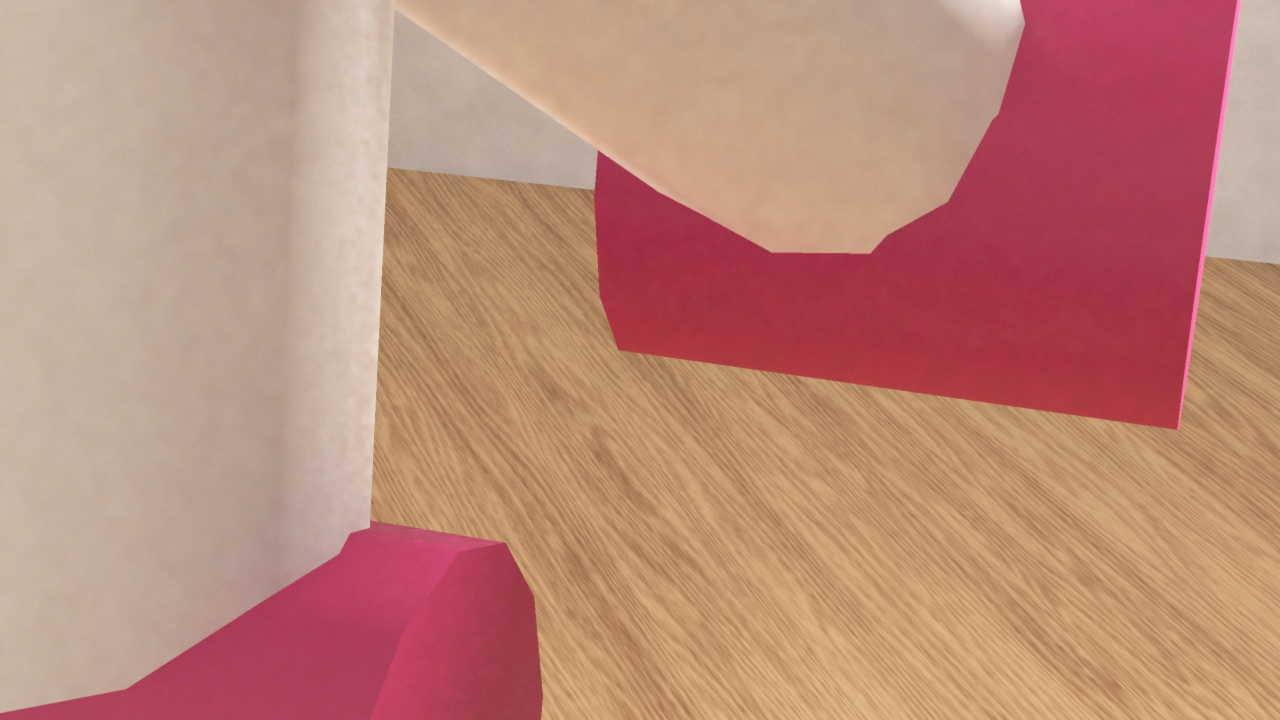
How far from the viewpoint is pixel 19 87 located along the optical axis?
28.3cm

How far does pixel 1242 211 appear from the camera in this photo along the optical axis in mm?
2683

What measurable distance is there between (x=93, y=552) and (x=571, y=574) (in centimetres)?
173.0

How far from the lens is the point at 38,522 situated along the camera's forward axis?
0.298 meters

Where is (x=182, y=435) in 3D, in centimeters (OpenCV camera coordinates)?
(-5.8, 1.0, 29.9)

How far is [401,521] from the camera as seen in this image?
6.884 ft

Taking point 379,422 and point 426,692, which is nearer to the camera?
point 426,692

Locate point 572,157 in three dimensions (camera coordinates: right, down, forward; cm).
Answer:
(-8.1, -24.4, 284.3)

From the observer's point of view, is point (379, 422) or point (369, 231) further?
point (379, 422)

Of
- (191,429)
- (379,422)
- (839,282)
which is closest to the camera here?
(191,429)

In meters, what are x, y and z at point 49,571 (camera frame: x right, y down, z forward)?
(-0.075, 0.027, 0.299)

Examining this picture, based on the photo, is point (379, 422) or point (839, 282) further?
point (379, 422)

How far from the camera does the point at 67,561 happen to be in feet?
0.982

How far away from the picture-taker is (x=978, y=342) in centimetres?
42.2

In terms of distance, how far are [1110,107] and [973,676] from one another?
1533mm

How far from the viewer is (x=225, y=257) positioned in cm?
29.6

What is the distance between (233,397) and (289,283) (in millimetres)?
16

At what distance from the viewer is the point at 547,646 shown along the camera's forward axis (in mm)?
1917

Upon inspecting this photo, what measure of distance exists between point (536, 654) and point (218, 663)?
77 mm

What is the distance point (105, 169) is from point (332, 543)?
2.53 inches

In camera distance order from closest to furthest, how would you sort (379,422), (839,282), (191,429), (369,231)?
(191,429)
(369,231)
(839,282)
(379,422)

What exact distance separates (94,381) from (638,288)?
0.519 ft

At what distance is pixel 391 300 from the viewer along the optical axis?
2.538 m
